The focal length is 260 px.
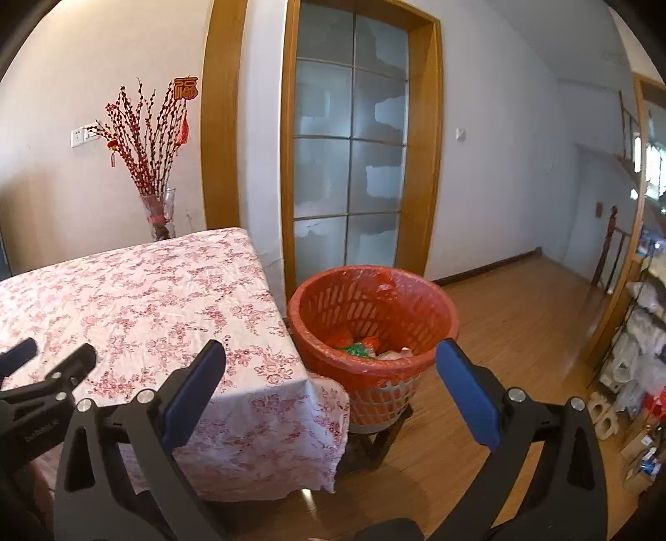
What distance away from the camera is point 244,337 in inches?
12.34

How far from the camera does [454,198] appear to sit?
5.516 feet

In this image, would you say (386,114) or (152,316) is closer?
(152,316)

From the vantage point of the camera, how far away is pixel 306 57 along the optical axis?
110.9cm

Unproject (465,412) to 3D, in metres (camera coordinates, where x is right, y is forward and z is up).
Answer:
(0.052, 0.079, -0.055)

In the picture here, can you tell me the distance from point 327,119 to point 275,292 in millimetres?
1080

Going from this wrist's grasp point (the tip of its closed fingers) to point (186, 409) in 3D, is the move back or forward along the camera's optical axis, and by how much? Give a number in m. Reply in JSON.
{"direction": "back", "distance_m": 0.059}

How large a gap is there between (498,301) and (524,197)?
133.5cm

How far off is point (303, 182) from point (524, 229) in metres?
2.659

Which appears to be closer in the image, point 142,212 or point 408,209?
point 142,212

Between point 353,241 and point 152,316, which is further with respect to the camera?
point 353,241

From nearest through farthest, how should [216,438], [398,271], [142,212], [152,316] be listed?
1. [216,438]
2. [152,316]
3. [398,271]
4. [142,212]

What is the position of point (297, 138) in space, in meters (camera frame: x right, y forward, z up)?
(-0.200, 1.350, 0.783)

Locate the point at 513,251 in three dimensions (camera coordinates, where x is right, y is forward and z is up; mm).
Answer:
(2164, 2472, 240)

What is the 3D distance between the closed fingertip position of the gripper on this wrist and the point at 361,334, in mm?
477

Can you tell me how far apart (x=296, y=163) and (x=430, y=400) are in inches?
57.88

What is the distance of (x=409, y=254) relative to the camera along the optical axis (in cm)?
186.7

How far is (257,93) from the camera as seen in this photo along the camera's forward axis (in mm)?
901

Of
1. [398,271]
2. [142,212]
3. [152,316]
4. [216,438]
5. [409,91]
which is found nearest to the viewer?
[216,438]

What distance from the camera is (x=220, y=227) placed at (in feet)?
3.589

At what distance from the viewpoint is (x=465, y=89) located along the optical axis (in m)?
1.314

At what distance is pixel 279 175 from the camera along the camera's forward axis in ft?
3.675

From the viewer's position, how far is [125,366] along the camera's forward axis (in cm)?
23.1

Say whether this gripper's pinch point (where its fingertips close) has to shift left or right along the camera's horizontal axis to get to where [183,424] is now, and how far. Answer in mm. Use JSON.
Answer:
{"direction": "left", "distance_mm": 52}

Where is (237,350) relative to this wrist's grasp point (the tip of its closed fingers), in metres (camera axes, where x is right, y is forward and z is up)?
(-0.118, 0.163, -0.060)

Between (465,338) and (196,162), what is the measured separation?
1.762 meters

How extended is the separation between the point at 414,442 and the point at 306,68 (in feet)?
6.489
